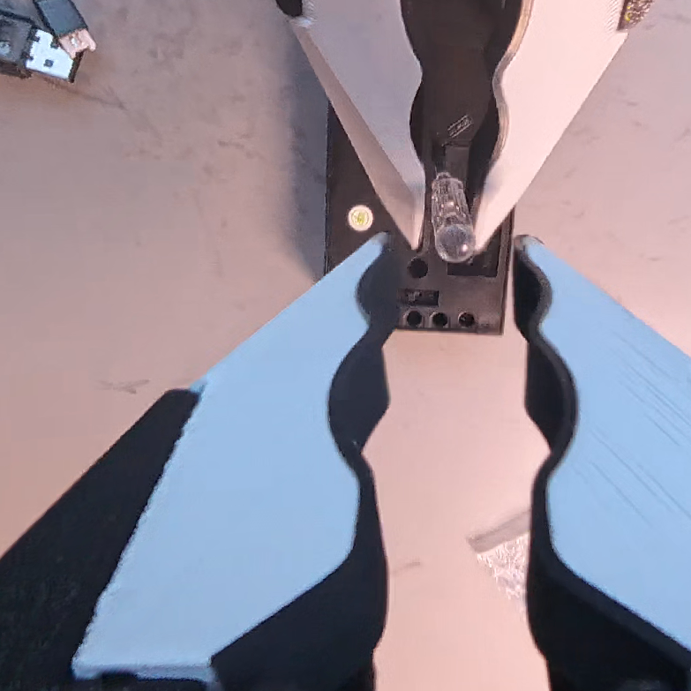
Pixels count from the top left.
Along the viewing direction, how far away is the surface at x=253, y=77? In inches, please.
8.9
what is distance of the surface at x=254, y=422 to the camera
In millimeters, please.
92
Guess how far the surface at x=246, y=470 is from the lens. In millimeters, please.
86
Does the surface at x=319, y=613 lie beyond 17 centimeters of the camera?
no
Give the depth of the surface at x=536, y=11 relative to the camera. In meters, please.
0.129
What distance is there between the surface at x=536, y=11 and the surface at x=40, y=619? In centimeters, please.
12.3
